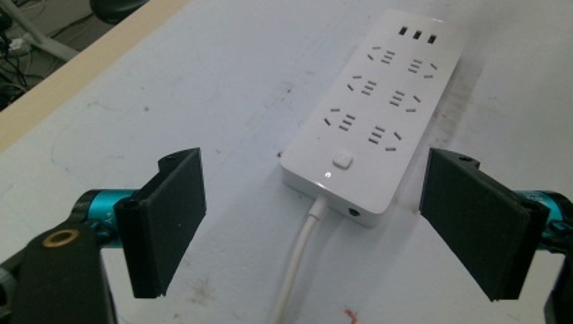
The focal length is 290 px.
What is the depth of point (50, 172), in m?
0.273
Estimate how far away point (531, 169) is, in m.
0.238
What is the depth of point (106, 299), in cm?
5.0
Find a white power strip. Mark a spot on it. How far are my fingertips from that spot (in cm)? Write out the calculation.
Where the fingertips would meet: pixel (313, 178), depth ~ 11.2 cm
White power strip: pixel (345, 159), depth ~ 21.6 cm
Ahead = object depth - fingertip depth = 21.6 - 11.2 = 10.4 cm
Right of the fingertips ~ 3.4 cm
Down from the fingertips ~ -0.8 cm
Total distance = sqrt(ahead**2 + right**2 + down**2) = sqrt(10.4**2 + 3.4**2 + (-0.8)**2) = 11.0 cm
